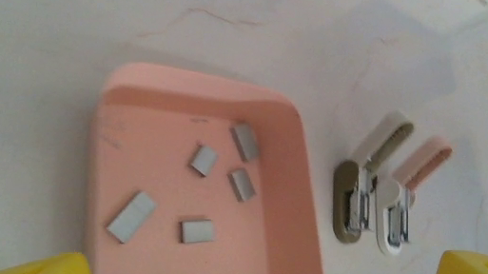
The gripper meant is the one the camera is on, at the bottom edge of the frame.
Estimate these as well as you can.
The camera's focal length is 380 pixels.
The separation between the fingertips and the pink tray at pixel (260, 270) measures 6.4 inches.
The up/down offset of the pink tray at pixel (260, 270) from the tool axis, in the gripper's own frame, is 4.6 inches down.
